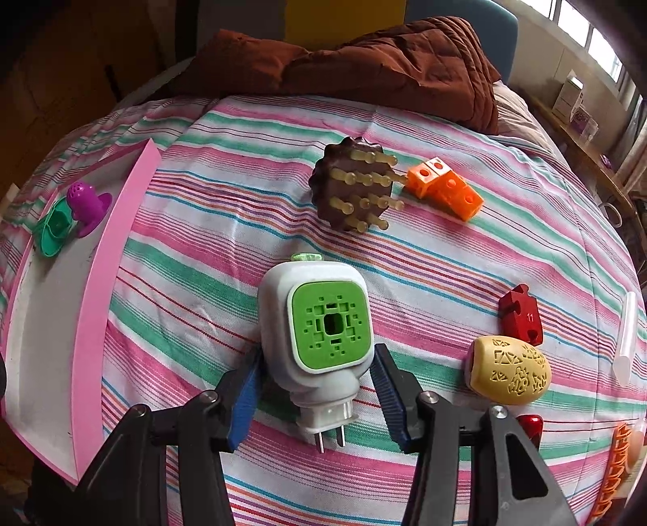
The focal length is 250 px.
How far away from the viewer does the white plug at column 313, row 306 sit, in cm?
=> 9.6 centimeters.
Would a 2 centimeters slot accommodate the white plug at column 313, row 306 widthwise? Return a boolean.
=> False
